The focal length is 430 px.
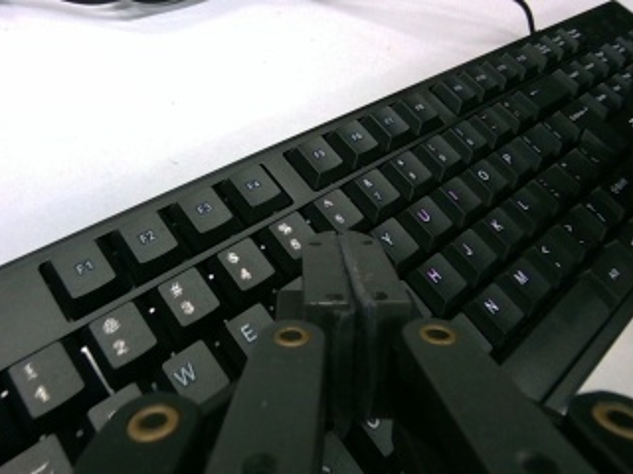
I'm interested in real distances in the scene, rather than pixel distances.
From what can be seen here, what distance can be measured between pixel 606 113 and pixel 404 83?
102 millimetres

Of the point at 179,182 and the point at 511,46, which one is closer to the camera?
the point at 179,182

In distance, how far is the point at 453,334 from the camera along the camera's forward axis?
0.233 feet

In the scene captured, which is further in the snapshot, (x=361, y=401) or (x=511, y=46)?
(x=511, y=46)

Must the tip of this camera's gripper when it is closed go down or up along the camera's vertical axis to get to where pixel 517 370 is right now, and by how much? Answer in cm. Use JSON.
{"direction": "down", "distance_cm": 3.3}

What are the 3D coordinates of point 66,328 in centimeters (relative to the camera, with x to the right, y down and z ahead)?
(-6.5, 2.4, 10.8)

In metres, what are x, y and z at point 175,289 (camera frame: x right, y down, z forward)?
(-0.039, 0.014, 0.117)

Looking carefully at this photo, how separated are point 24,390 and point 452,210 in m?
0.14

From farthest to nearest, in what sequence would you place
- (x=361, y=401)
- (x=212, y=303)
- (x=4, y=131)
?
(x=4, y=131) > (x=212, y=303) > (x=361, y=401)

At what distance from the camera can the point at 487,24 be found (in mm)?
282

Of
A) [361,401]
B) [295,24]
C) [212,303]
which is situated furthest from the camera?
[295,24]

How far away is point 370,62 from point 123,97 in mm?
128

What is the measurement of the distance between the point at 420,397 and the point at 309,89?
0.17 metres

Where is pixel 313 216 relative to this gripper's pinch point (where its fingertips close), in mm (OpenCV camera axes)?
(-7, -14, 30)

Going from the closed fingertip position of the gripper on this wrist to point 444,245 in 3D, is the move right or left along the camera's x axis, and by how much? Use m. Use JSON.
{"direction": "right", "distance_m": 0.040}

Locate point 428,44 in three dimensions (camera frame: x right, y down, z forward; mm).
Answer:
(66, -114, 255)

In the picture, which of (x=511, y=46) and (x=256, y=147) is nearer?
(x=256, y=147)

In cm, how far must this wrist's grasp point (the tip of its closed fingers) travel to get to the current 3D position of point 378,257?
2.1

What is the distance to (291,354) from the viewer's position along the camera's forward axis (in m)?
0.07

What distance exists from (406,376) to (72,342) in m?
0.09

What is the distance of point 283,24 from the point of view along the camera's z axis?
0.760ft

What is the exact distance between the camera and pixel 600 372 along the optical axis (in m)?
0.16

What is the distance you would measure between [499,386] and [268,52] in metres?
0.20

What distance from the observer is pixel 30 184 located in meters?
0.15

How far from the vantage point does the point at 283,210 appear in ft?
0.47

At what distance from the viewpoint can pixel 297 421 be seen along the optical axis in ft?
0.17

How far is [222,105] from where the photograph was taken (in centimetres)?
18.9
